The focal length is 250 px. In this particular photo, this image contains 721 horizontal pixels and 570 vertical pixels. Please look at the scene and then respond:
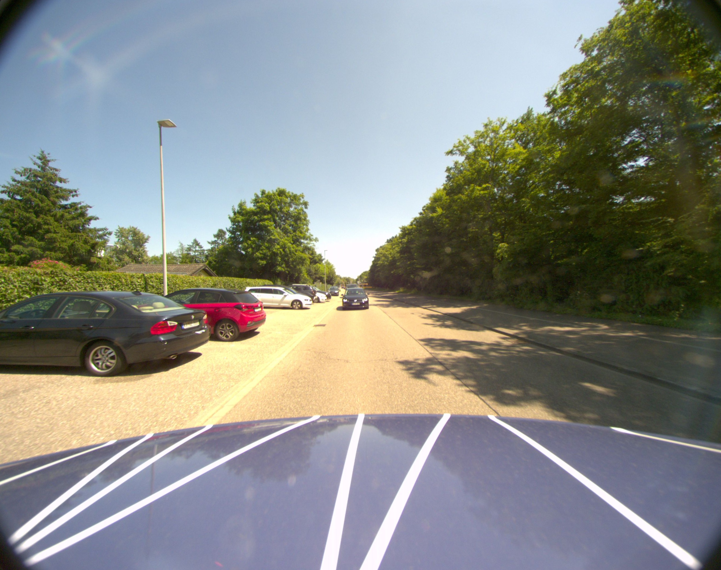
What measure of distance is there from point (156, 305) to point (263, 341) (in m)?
3.09

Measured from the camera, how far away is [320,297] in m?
23.9

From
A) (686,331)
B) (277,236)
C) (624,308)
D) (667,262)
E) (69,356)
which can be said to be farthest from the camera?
(277,236)

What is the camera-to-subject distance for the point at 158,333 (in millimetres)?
4474

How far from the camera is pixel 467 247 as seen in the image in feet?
68.2

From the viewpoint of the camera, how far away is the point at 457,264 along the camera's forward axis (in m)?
26.1

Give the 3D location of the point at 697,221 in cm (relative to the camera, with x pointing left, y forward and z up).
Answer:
(-1160, 874, 227)

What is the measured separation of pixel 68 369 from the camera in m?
4.17

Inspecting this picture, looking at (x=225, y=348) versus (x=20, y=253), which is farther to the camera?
(x=20, y=253)

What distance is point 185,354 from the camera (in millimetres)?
4918

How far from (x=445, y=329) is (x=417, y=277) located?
129ft

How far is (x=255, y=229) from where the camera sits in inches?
1374

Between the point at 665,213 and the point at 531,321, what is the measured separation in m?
6.00

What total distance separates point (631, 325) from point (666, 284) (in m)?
2.31

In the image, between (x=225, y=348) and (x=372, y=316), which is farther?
(x=372, y=316)

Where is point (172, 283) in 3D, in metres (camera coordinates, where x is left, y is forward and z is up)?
(9.30, 12.40, 0.20)

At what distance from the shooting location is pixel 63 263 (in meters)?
18.0

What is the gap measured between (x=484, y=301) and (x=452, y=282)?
7467mm

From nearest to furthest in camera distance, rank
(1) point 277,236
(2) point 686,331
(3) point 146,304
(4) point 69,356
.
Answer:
1. (4) point 69,356
2. (3) point 146,304
3. (2) point 686,331
4. (1) point 277,236

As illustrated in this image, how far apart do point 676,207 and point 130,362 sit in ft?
53.7

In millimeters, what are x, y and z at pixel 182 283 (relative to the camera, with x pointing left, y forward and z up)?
(9318, 13156, 218)

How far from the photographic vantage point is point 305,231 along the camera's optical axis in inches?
1352

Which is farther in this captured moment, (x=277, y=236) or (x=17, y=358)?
(x=277, y=236)
